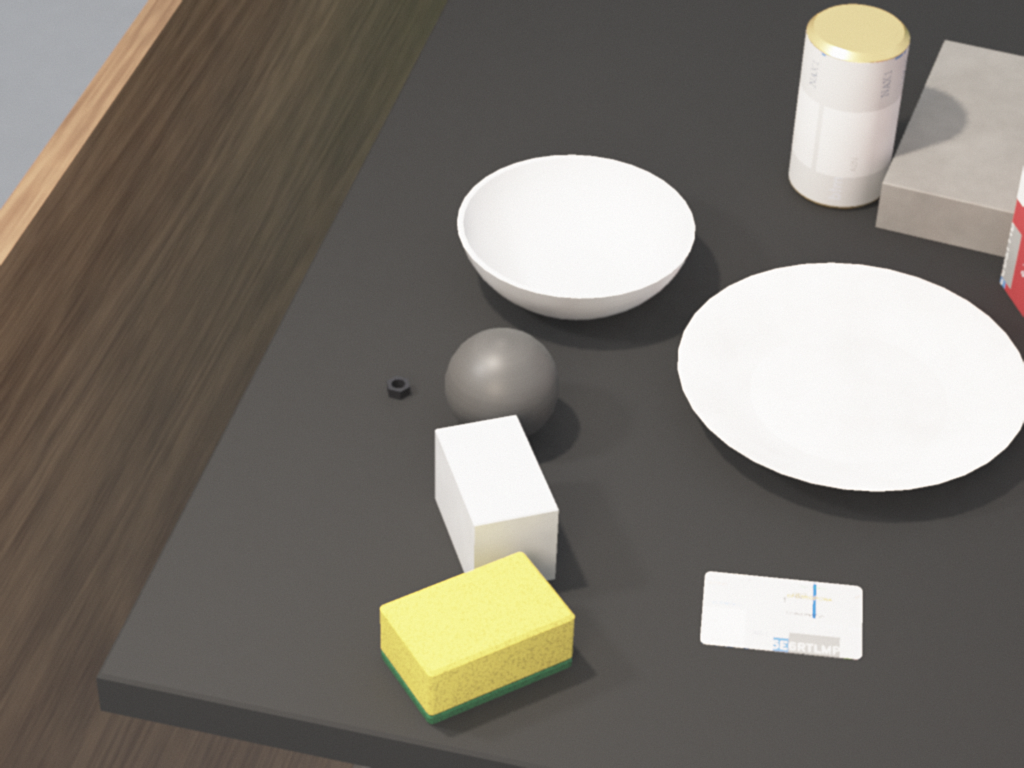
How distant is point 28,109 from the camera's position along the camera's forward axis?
3.226 metres

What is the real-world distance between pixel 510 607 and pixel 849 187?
0.463m

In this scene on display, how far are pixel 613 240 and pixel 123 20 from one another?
2050 mm

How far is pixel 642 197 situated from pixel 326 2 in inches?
15.22

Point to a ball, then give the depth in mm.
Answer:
(502,379), 1322 mm

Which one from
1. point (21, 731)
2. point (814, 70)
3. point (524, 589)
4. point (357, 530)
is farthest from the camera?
point (814, 70)

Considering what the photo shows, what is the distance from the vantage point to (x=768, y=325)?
1441 millimetres

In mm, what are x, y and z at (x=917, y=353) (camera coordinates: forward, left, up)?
(1431, -249, 19)

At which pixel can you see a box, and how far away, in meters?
(495, 495), 1.255 meters

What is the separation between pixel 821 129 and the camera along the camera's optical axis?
151.3 cm

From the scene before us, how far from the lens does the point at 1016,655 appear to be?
124.8 cm

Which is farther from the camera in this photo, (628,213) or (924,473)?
(628,213)

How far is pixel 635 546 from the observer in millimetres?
1304

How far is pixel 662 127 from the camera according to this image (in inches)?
63.74

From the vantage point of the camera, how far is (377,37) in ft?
6.346

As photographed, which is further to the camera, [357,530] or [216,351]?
[216,351]

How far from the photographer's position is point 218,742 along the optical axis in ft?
6.029

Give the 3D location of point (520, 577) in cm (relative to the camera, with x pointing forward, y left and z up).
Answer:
(122.9, -0.4, -10.2)

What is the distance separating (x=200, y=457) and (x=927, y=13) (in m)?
0.631
